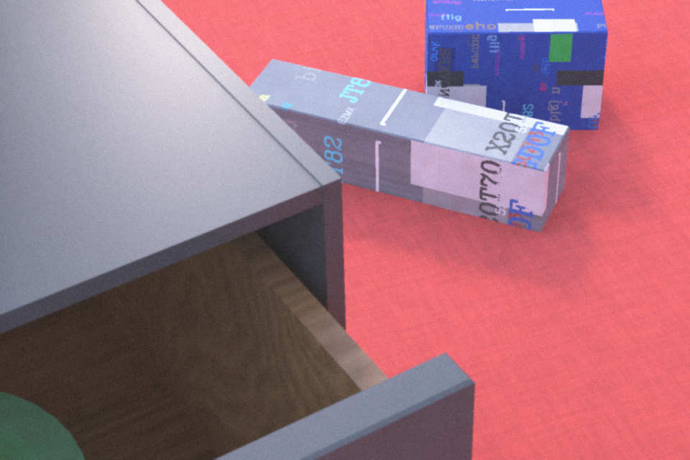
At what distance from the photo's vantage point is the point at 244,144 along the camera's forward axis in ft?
1.387

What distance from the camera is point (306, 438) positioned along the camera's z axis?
1.154 feet

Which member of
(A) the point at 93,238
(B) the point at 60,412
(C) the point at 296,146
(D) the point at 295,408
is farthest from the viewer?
(B) the point at 60,412

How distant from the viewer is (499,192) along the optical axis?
2.836ft

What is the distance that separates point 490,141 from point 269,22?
0.776 ft

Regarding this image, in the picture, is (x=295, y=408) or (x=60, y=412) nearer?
(x=295, y=408)

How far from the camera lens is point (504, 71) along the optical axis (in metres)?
0.916

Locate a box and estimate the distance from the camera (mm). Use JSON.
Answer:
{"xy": [519, 57], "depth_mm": 909}

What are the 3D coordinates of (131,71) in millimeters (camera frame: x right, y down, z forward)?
(-61, -45, 451)

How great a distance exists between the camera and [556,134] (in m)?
0.867

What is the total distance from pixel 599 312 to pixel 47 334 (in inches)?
13.34

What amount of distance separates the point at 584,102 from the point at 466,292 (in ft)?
0.534

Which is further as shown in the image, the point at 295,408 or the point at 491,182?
the point at 491,182

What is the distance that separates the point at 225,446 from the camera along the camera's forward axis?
1.718 ft

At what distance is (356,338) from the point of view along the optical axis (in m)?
0.810

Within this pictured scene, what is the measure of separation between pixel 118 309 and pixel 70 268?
0.641 feet

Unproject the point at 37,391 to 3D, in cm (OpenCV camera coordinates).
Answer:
(-10.9, 5.7, 56.2)

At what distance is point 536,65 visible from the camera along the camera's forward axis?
2.994 ft
